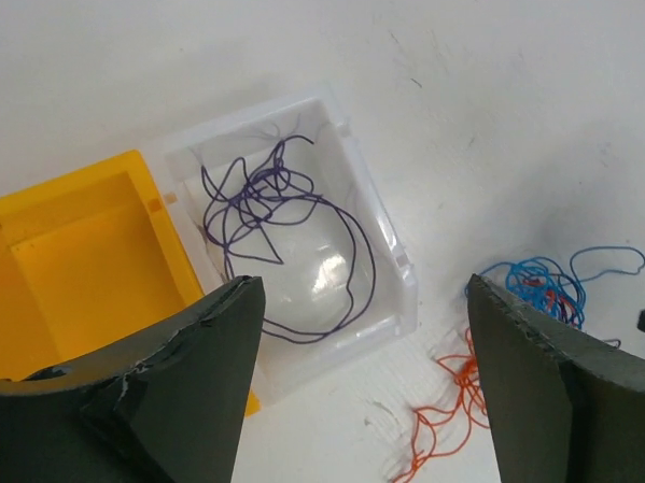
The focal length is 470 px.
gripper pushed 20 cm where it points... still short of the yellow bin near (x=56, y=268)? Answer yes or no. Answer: No
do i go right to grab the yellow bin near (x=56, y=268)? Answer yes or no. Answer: No
